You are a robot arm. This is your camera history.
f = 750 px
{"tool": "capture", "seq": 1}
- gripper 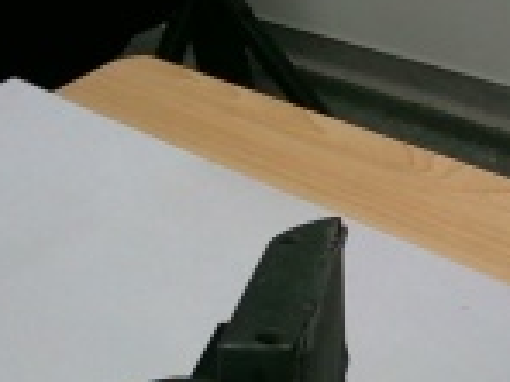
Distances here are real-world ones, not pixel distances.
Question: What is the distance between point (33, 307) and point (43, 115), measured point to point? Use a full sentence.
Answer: The real-world distance between point (33, 307) and point (43, 115) is approximately 188 millimeters.

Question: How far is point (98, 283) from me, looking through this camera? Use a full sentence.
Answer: The depth of point (98, 283) is 376 millimeters.

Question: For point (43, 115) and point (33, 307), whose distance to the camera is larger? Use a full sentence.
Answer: Comparing point (43, 115) with point (33, 307), the object at greater depth is point (43, 115).

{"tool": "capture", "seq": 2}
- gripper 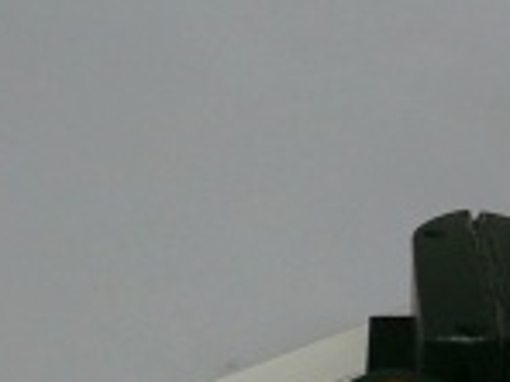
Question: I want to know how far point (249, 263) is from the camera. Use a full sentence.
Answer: Along the camera's viewing axis, point (249, 263) is 161 millimeters out.

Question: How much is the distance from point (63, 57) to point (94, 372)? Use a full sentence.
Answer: The straight-line distance between point (63, 57) and point (94, 372) is 105 millimeters.

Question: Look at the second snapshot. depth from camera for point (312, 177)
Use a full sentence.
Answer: The picture puts point (312, 177) at a depth of 174 millimeters.

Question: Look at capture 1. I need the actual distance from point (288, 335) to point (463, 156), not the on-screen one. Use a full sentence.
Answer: A string stretched from point (288, 335) to point (463, 156) would measure 1473 millimeters.

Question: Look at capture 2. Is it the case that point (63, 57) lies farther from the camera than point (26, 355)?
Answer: Yes.

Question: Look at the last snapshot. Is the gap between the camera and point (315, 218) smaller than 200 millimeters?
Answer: Yes.

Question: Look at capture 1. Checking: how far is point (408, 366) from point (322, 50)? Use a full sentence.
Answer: Point (408, 366) and point (322, 50) sit about 1563 millimeters from each other.

